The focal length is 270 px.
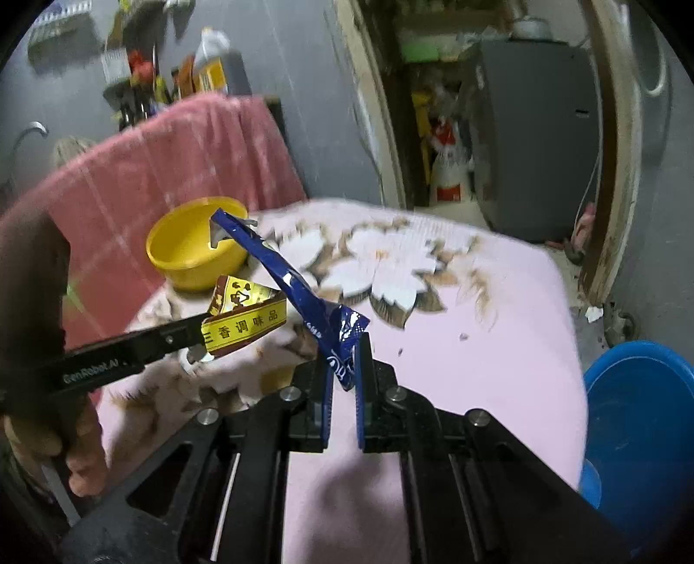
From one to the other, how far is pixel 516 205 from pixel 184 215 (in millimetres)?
1095

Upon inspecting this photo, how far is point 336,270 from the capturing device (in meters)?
0.263

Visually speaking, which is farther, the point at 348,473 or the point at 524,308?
the point at 524,308

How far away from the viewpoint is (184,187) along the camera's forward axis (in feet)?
1.162

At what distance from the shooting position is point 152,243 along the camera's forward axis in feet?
0.904

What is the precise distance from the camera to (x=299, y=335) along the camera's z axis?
0.229 meters

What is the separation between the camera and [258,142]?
493mm

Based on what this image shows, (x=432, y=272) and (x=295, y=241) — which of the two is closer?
(x=432, y=272)

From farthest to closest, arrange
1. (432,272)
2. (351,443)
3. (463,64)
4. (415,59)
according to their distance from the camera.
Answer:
(415,59)
(463,64)
(432,272)
(351,443)

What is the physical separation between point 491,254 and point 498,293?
0.193 ft

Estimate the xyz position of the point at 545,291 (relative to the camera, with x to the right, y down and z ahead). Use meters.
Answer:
(0.188, 0.015, 0.194)

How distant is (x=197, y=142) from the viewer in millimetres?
361

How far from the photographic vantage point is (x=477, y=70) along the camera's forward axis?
0.681 m

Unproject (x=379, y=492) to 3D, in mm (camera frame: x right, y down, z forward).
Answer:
(21, 122, 112)

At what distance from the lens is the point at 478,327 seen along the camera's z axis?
17.9 cm

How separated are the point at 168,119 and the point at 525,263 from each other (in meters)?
0.531

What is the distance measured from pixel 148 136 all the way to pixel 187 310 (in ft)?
0.890

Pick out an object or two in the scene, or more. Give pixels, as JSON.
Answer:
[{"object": "blue bin", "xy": [642, 417]}]
